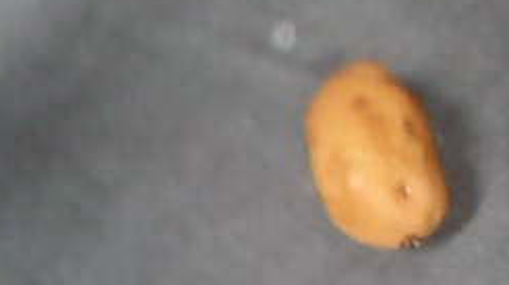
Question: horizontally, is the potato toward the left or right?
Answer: right

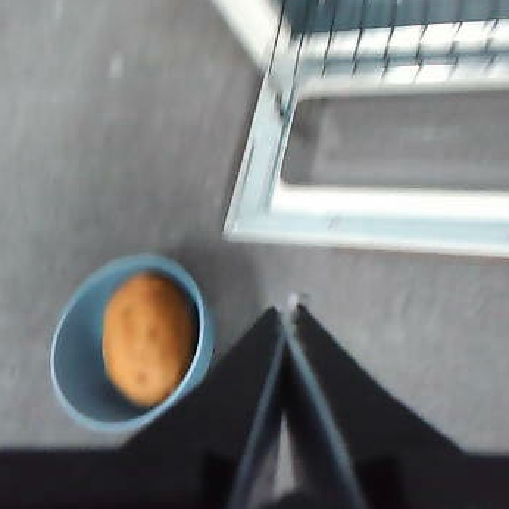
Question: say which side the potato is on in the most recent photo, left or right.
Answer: left

